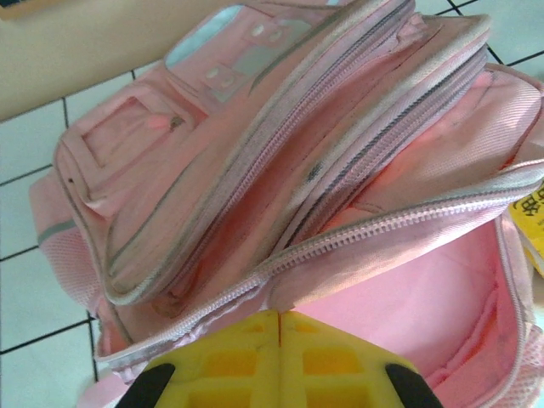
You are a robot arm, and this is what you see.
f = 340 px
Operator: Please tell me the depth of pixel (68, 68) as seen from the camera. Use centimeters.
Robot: Roughly 42.2 centimeters.
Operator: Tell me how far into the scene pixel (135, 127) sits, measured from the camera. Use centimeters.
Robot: Roughly 34.6 centimeters.
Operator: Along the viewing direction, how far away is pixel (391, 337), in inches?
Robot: Roughly 9.4 inches.
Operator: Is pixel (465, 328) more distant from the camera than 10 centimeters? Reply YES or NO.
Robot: YES.
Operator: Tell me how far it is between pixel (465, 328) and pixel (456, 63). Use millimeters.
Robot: Roughly 188 millimeters.
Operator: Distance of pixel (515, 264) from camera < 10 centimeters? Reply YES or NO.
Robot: NO.
